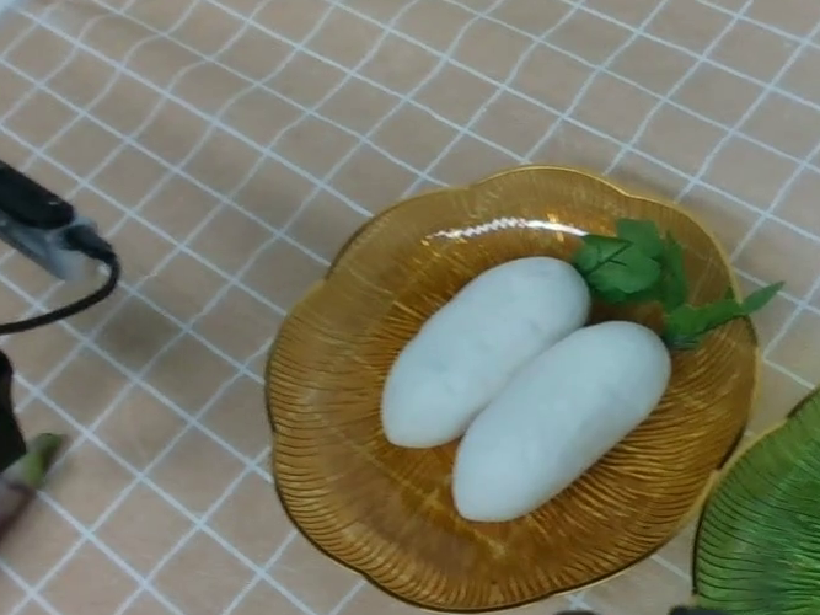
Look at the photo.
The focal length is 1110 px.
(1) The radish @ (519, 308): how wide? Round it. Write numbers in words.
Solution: four centimetres
